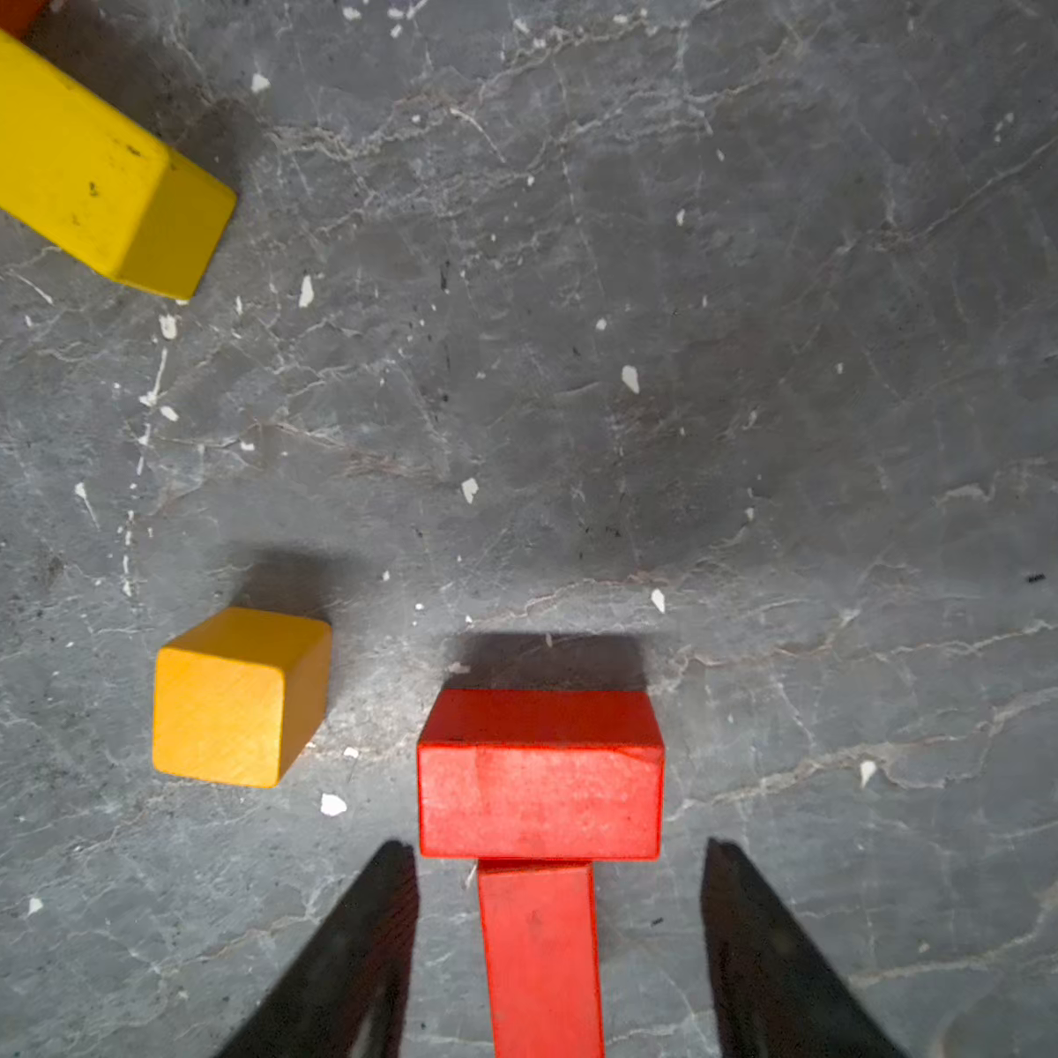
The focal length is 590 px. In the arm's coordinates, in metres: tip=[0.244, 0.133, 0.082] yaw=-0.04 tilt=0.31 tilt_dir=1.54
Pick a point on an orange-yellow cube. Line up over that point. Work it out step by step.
Orange-yellow cube: pixel (238, 696)
Going straight down, the gripper lands at: (578, 705)
Error right in the image ≈ -0.078 m
Error up in the image ≈ 0.008 m
Image right, in the arm's axes = (cos(yaw), sin(yaw)) = (cos(-0.04), sin(-0.04)) = (0.999, -0.040)
Image up, in the arm's axes = (-sin(yaw), cos(yaw)) = (0.040, 0.999)
Move = error right * image right + error up * image up = -0.078 * (0.999, -0.040) + 0.008 * (0.040, 0.999) = (-0.078, 0.011) m
Goal = tip + move = (0.244, 0.133) + (-0.078, 0.011) = (0.166, 0.144) m
Length of the move = sqrt((-0.078)^2 + 0.011^2) = 0.079 m
Lined up already (within 0.02 m)? 0.079 >= 0.02, so no
